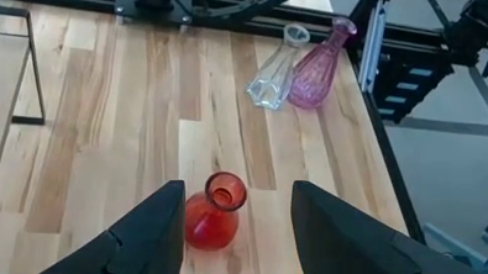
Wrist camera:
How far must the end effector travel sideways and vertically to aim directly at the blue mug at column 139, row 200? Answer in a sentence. No blue mug in view, so I can't say.
please estimate depth for the red vase
Answer in a sentence. The red vase sits about 41.7 cm away.
